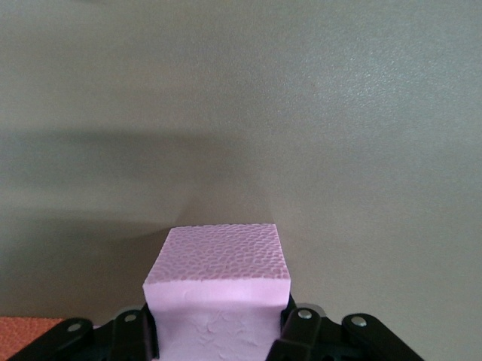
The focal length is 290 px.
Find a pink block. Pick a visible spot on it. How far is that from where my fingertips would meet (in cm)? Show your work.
Where the fingertips would meet: pixel (223, 287), depth ≈ 16.4 cm
Pink block: pixel (216, 285), depth ≈ 11.1 cm
Forward = object depth - fingertip depth = 11.1 - 16.4 = -5.3 cm
Right of the fingertips ≈ 0.1 cm
Down from the fingertips ≈ -2.0 cm
Total distance = sqrt(forward^2 + right^2 + down^2) = sqrt((-5.3)^2 + 0.1^2 + (-2.0)^2) = 5.7 cm
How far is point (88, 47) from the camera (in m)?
0.149
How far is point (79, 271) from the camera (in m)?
0.176
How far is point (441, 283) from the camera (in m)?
0.180
